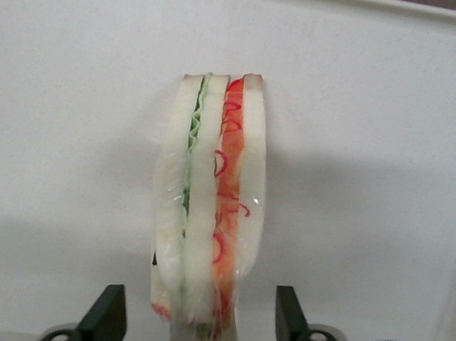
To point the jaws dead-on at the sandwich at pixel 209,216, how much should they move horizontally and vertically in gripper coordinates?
0.003m to the right / 0.037m up
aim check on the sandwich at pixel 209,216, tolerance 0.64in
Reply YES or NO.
NO
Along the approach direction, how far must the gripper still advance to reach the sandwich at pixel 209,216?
0.006m
